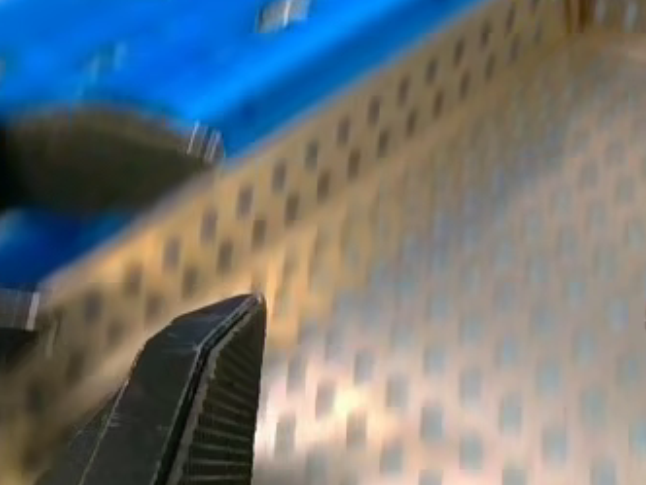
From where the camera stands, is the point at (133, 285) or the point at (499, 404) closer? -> point at (499, 404)
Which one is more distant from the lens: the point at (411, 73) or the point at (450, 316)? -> point at (411, 73)
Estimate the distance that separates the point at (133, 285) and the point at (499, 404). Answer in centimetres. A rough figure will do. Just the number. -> 11
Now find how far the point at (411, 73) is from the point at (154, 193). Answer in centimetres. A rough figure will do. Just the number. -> 11
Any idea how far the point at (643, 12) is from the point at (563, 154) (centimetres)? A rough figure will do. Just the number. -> 8
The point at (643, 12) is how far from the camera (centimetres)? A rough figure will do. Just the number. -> 28
